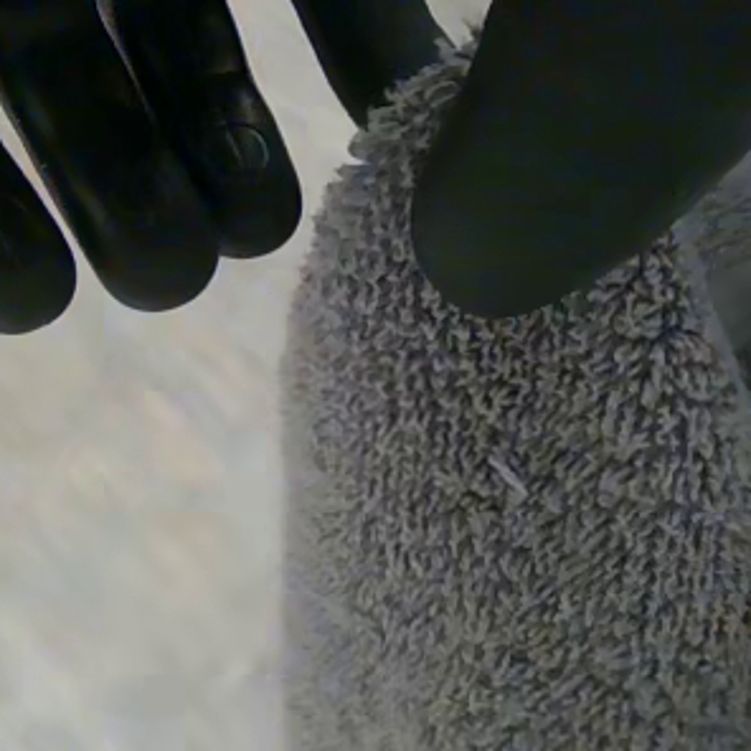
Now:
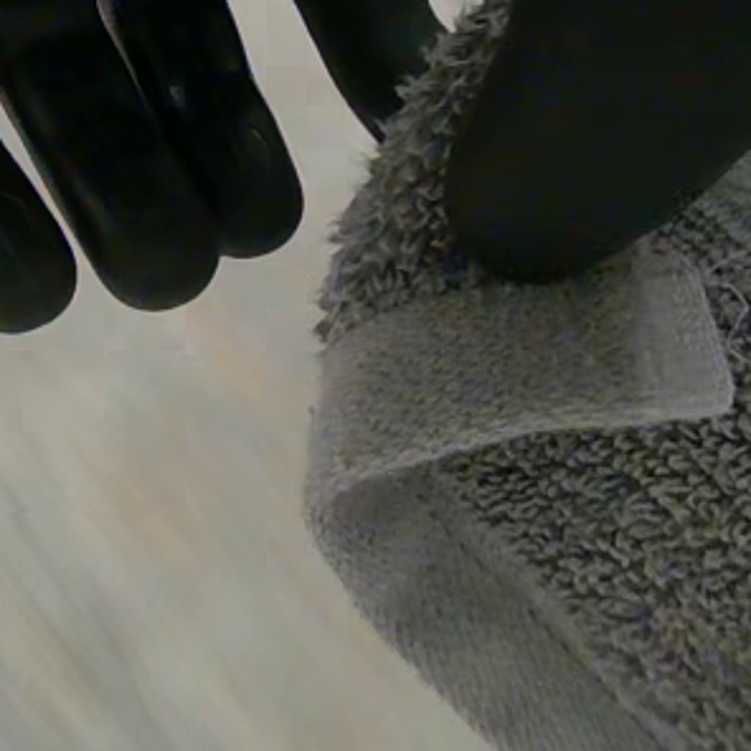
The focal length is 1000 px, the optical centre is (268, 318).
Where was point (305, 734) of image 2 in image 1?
out of view
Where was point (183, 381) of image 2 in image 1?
out of view
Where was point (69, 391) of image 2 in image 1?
out of view
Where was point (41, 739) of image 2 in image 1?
out of view
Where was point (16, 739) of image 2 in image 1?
out of view
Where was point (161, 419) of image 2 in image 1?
out of view
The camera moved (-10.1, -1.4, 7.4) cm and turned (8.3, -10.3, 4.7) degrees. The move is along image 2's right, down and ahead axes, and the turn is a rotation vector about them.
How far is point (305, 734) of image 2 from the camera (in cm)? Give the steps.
Same point in image 1: out of view, so can't triangulate
Depth: about 51.8 cm
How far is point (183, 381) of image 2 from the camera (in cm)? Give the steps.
Same point in image 1: out of view, so can't triangulate
Depth: about 54.0 cm
